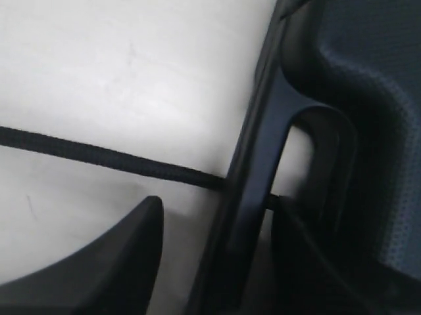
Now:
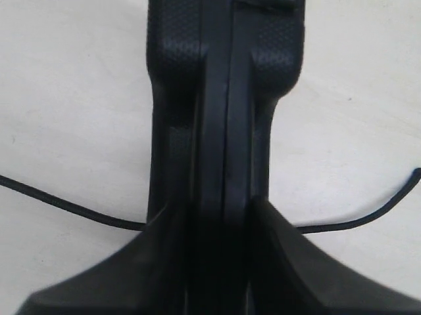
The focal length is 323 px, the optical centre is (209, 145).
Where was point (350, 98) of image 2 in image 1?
out of view
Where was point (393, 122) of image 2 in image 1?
out of view
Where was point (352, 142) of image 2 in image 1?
out of view
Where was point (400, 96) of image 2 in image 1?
out of view
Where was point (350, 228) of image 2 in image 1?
out of view
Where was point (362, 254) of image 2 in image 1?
out of view
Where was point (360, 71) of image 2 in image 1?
out of view
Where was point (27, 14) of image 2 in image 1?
out of view
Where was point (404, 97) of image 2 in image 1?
out of view
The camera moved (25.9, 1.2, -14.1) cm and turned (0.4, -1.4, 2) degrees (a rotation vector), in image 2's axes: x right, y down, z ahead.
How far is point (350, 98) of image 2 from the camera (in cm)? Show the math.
In image 1: out of view, so can't triangulate
Estimated depth: about 35.6 cm
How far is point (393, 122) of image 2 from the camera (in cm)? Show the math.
In image 1: out of view, so can't triangulate
Estimated depth: about 36.2 cm
